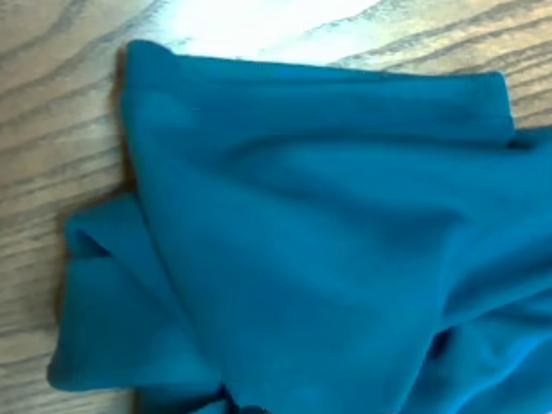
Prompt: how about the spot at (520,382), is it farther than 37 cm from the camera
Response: No.

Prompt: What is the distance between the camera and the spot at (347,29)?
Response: 23.6 cm.

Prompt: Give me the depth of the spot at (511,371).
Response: 27.1 cm.

